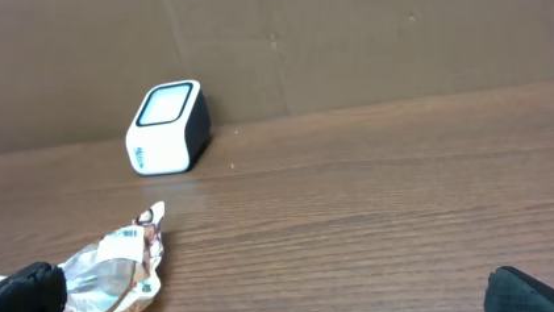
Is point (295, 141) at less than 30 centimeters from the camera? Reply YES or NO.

NO.

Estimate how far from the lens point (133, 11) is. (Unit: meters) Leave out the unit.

0.636

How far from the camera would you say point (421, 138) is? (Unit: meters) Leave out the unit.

0.509

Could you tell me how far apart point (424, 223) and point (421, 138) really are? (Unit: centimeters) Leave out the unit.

15.8

